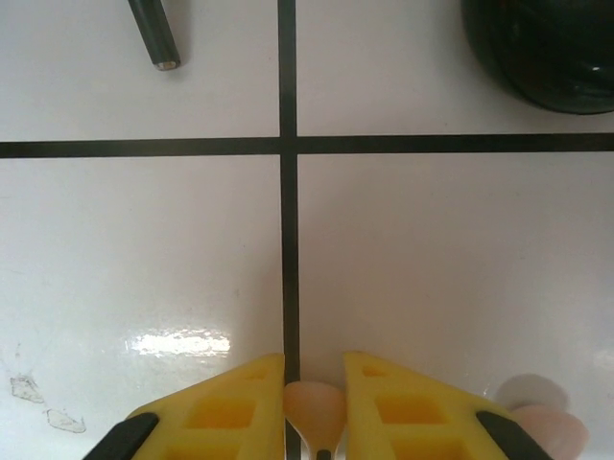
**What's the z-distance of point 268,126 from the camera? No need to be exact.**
Its depth is about 9 cm.

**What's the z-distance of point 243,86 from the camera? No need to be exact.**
Its depth is about 9 cm.

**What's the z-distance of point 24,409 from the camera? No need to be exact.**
Its depth is about 10 cm.

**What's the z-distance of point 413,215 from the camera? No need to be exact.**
Its depth is about 9 cm.

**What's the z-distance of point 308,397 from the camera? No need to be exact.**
Its depth is about 9 cm.

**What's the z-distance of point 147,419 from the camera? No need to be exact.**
Its depth is about 6 cm.

